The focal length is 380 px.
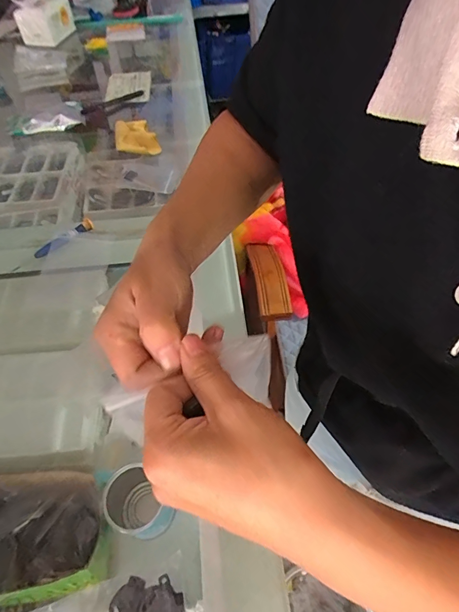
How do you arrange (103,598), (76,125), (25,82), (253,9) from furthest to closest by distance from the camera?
(253,9), (25,82), (76,125), (103,598)

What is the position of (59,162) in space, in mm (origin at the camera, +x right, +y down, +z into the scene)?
(-360, -303, 811)

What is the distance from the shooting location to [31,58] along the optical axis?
87.6 centimetres

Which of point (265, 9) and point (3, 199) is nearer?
point (3, 199)

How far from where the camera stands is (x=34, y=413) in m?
0.616

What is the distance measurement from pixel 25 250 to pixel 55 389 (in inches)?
9.68

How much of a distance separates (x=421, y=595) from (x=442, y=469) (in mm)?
201

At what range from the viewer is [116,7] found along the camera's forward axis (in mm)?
1099

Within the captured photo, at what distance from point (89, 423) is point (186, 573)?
26.2 cm

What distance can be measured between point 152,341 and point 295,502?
10.4cm

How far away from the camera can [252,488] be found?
0.156 m

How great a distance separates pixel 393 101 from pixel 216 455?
0.174 metres

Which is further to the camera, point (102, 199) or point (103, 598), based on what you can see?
point (102, 199)

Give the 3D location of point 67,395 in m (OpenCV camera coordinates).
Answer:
(-0.266, 0.147, 0.631)

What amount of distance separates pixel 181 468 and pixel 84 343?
1.856ft

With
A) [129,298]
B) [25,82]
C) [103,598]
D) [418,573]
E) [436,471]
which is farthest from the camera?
[25,82]

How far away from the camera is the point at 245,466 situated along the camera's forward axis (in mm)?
159

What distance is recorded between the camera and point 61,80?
0.901 m

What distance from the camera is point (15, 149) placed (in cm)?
78.5

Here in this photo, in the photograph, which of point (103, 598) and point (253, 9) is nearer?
point (103, 598)

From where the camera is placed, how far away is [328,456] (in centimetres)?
48.4

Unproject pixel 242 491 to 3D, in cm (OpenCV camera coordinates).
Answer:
(0.5, 7.5, 15.6)

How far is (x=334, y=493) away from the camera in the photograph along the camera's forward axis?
155 millimetres
